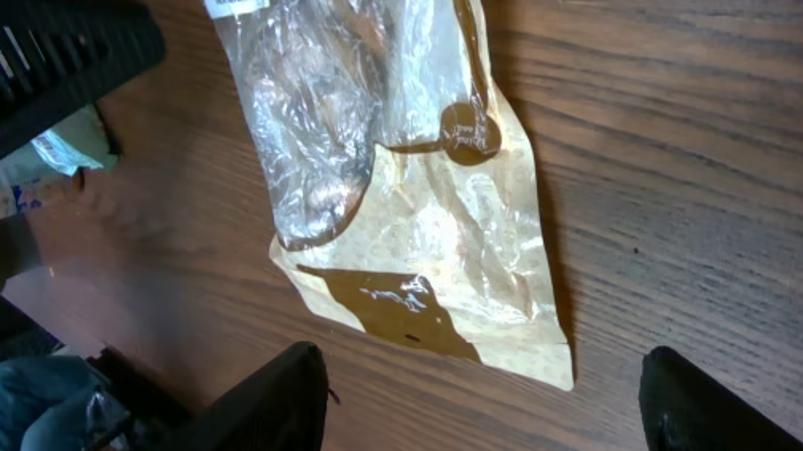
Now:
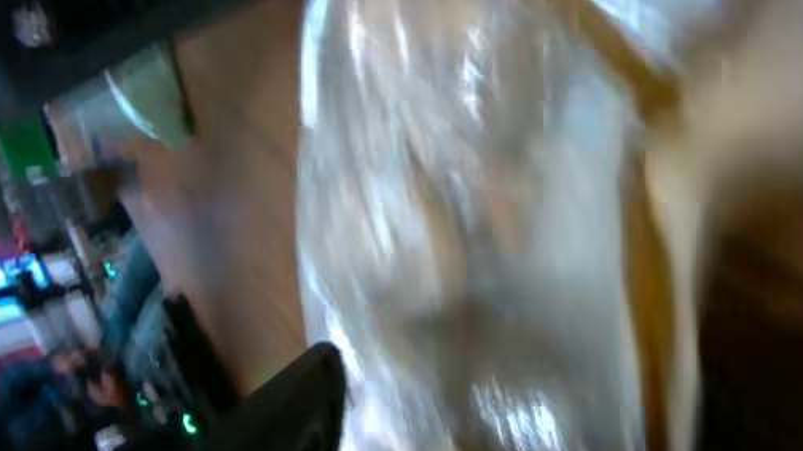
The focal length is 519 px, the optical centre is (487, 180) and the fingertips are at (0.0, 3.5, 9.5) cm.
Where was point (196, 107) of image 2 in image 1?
[119, 126]
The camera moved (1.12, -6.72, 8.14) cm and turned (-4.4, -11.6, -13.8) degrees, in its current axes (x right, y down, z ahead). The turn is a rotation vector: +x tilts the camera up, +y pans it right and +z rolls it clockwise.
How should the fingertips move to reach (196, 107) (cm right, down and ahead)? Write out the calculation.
Match in image 1: (119, 126)
Lens distortion: small
With the camera's turn undone = (119, 126) rotated by (4.4, 11.6, 13.8) degrees = (278, 27)
Disparity in x = 278 - 196 = 82 px
Pixels from centre = 278 - 487 = -209 px
Depth = (focal length * move right - pixels from centre * move ahead) / disparity = (519 * 1.12 - (-209) * 8.14) / 82 = (581.28 - (-1701.26)) / 82 = 2282.54 / 82 = 27.8 cm
Right of the camera = (x - centre x) * depth / focal length = (196 - 487) * 27.8 / 519 = -15.6 cm
Down from the camera = (y - centre y) * depth / focal length = (107 - 180) * 27.8 / 519 = -3.9 cm
From the fingertips = (right, down, depth) - fingertips = (-15.6, -3.9, 27.8) - (0.0, 3.5, 9.5) = (-15.6, -7.4, 18.3) cm
Would closing now pinch that exact spot? no
